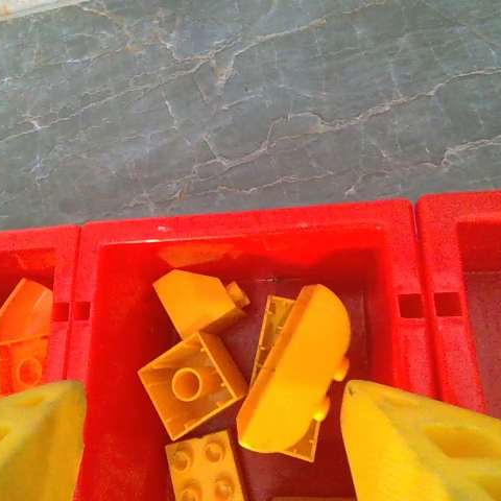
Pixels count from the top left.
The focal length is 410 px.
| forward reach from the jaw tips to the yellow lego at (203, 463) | 5.6 cm |
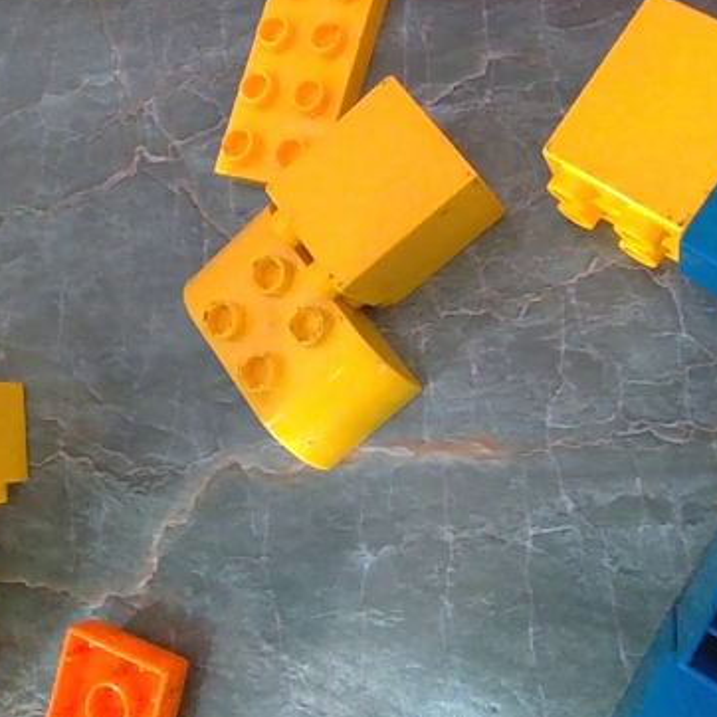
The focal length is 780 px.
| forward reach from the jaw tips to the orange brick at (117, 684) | 5.9 cm |
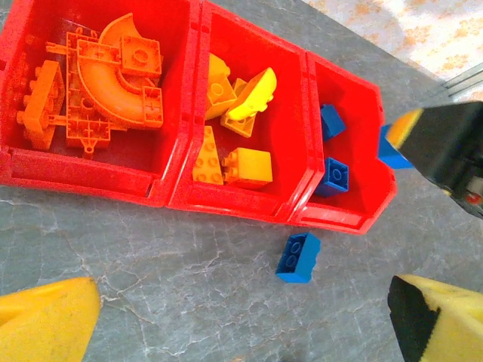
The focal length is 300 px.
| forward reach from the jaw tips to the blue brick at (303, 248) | 17.3 cm |
